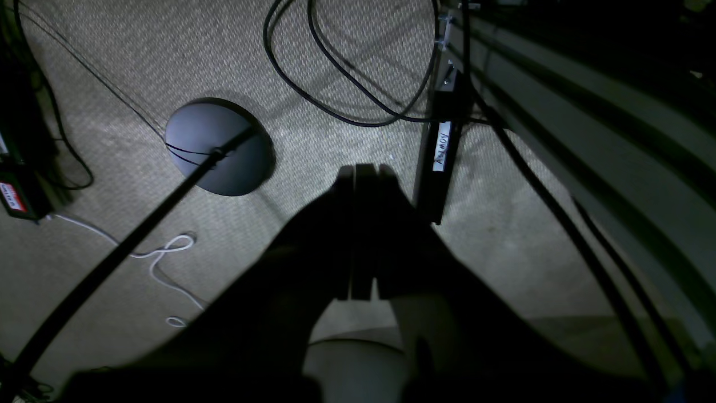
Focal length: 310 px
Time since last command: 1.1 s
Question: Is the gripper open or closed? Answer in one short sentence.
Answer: The gripper looks closed.

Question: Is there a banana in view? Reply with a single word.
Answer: No

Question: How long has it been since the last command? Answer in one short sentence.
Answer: It has been 1.1 s since the last command.

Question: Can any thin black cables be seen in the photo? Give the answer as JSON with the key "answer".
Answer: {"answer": "yes"}

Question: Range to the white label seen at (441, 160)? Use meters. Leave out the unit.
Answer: 0.684

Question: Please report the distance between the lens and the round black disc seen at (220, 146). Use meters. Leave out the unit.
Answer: 0.735

